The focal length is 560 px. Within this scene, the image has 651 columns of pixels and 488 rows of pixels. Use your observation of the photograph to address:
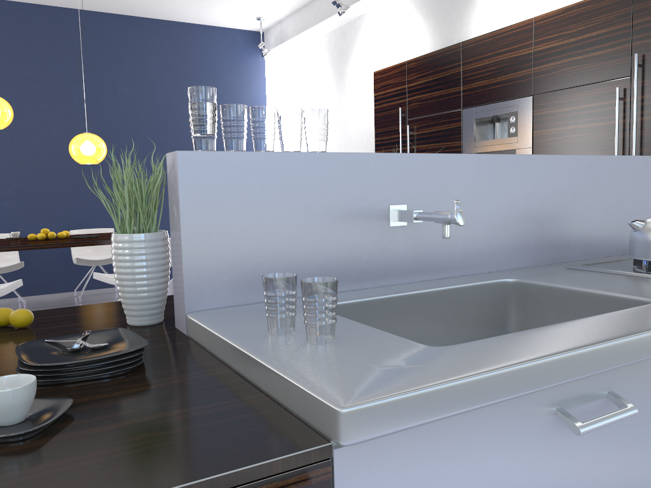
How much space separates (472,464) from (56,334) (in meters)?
1.05

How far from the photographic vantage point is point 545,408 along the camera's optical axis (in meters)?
0.99

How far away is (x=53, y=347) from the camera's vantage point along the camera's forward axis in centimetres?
114

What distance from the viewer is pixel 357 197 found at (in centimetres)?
160

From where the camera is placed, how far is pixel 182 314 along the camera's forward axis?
139 cm

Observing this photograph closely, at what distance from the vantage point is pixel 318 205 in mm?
1536

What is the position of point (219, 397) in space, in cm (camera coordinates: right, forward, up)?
(-18, 95, -26)

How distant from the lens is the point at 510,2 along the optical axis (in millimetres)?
4670

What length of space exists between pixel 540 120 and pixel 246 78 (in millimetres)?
4836

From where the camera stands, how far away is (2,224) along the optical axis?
671 centimetres

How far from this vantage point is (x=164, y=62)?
751cm

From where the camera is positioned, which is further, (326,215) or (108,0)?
(108,0)

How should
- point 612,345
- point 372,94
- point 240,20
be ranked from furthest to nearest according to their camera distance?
point 240,20 > point 372,94 > point 612,345

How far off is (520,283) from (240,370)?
1.03 metres

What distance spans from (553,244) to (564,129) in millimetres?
2568

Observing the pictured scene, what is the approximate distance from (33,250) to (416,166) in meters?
6.47

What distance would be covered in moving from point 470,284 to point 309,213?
544mm

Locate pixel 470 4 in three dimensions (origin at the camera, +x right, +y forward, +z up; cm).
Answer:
(130, 506, 215)

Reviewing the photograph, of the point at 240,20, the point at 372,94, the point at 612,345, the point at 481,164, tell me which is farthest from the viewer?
the point at 240,20

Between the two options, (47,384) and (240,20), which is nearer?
(47,384)

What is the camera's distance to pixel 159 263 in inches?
57.8

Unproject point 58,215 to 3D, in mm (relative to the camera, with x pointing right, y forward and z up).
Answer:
(-3311, 6999, 351)

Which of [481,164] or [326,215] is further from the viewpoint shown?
[481,164]
